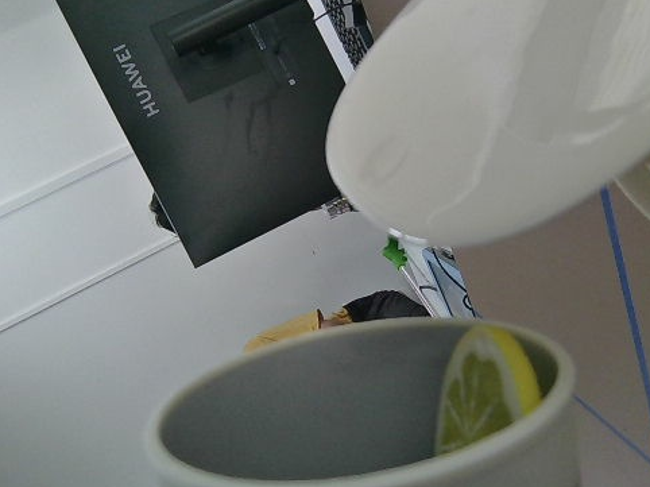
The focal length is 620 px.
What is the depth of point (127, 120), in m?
0.866
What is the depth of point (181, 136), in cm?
87.4
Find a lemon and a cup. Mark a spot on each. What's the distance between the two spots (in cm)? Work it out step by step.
Lemon: at (491, 390), depth ≈ 13.6 cm
Cup: at (298, 471), depth ≈ 15.6 cm
Offset in the image plane ≈ 5.0 cm
Depth offset = 15.6 − 13.6 = 2.0 cm
Straight-line distance = √(offset in the image plane² + depth offset²) = √(5.0² + 2.0²) = 5.4 cm
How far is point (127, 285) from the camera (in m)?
2.753
